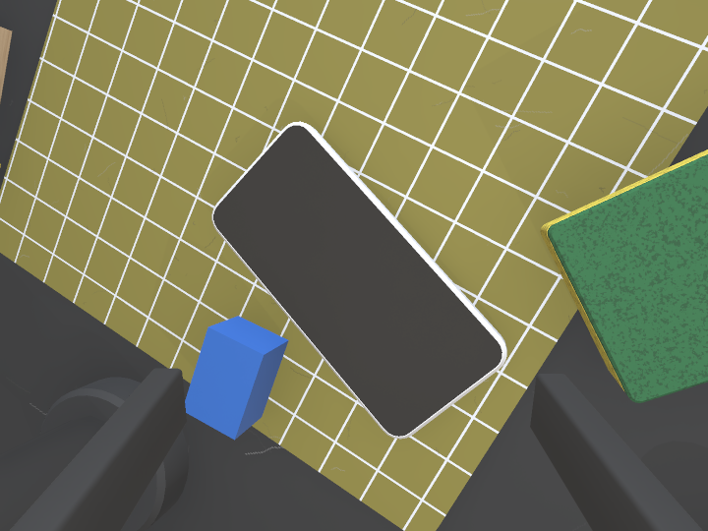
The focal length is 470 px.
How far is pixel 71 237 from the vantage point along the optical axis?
0.28m

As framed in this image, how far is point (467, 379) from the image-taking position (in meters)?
0.21

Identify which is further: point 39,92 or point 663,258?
point 39,92

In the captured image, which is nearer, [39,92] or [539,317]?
[539,317]

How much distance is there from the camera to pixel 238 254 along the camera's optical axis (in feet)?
0.78

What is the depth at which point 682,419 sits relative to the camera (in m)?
0.20

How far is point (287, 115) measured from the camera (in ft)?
0.76

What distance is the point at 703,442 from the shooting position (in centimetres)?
19.4

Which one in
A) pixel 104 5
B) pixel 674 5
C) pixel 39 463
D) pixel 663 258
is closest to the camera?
pixel 663 258

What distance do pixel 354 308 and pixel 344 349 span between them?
0.83 inches

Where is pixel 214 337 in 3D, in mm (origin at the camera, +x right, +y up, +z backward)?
(-66, -35, -223)

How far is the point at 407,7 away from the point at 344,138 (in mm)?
63

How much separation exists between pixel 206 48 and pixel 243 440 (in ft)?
0.69

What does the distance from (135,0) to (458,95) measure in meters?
0.18

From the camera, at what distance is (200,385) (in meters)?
0.23

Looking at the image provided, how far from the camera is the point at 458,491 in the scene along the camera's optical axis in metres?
0.22

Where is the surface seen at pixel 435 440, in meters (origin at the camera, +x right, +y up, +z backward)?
(0.039, -0.084, -0.225)

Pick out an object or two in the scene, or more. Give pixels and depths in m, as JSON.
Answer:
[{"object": "block", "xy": [234, 376], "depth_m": 0.222}, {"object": "phone", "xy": [356, 283], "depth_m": 0.220}]
